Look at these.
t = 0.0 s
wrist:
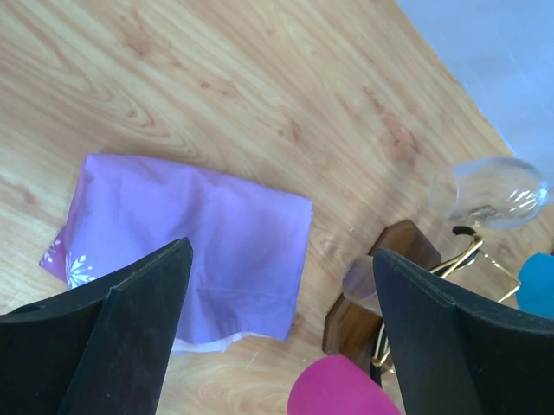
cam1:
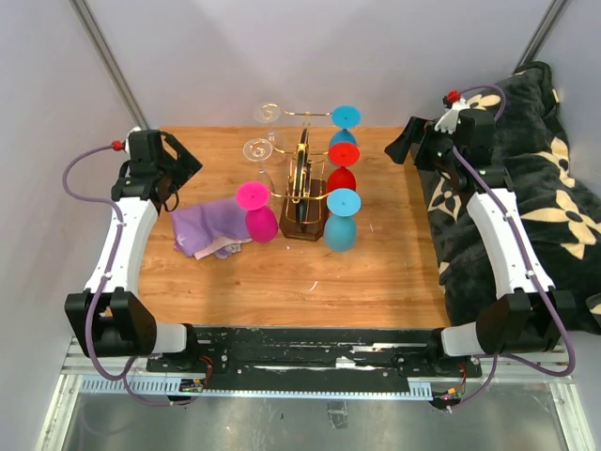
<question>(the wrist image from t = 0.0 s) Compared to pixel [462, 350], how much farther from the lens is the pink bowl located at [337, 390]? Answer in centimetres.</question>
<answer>19.3 centimetres</answer>
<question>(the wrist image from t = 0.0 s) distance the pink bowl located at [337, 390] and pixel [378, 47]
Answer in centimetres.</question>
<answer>41.0 centimetres</answer>
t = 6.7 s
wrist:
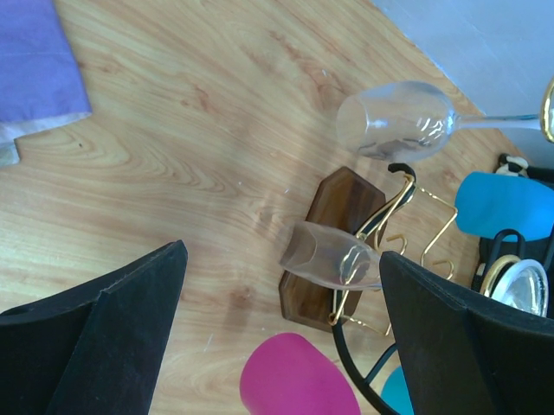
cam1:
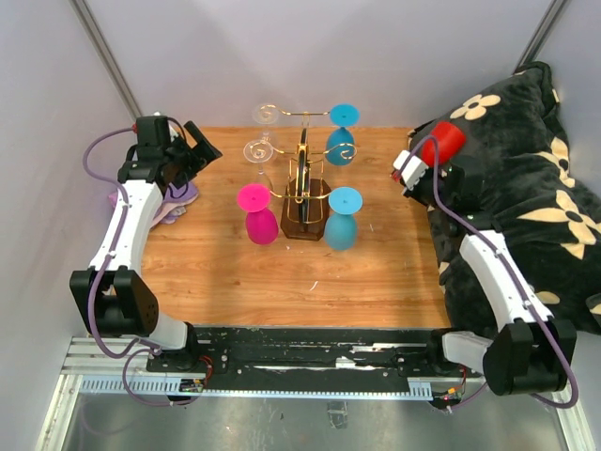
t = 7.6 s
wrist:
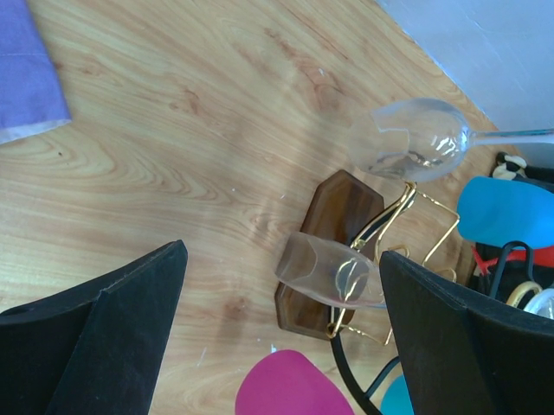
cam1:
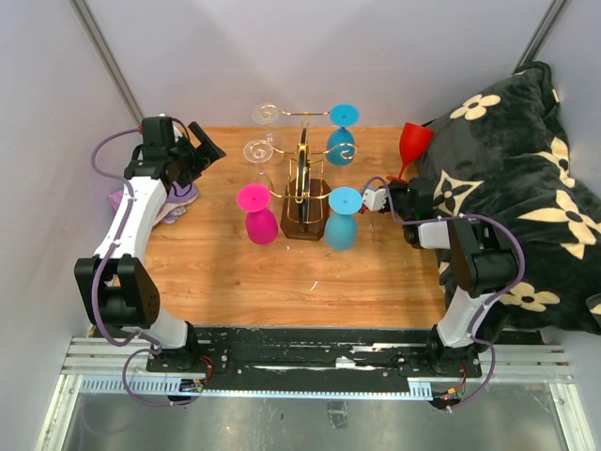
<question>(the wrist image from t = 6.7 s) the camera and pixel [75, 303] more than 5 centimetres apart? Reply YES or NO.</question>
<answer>YES</answer>
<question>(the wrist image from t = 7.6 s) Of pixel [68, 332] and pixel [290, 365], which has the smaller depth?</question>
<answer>pixel [68, 332]</answer>
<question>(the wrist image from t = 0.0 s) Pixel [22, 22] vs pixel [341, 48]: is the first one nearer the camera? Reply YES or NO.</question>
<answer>YES</answer>
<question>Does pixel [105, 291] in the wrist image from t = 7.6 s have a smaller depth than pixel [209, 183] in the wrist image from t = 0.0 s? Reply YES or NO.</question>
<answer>YES</answer>
